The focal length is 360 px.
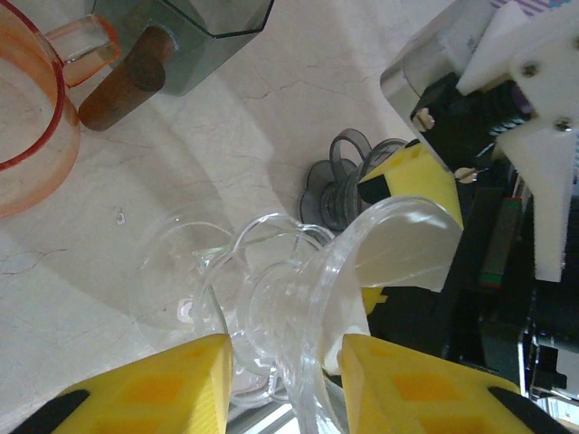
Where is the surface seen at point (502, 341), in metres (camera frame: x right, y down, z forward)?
(0.060, 0.034, 0.096)

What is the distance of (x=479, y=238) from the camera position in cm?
11.7

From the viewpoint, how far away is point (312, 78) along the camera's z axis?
344 mm

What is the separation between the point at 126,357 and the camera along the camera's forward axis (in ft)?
0.789

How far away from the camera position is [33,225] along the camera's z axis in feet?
0.687

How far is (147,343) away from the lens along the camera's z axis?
0.249m

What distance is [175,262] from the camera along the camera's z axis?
0.858 ft

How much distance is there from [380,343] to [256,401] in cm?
26.1

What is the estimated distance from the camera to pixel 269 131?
0.313m

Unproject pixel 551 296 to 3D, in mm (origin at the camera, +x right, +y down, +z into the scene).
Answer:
(84, 24, 110)

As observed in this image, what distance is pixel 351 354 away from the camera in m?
0.081

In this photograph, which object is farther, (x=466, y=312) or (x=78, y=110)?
(x=78, y=110)

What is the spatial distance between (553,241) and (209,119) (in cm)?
23.9

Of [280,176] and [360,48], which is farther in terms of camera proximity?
[360,48]

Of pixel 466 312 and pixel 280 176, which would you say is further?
pixel 280 176

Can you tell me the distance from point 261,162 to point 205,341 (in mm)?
238

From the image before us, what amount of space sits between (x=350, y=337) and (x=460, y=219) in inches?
5.39
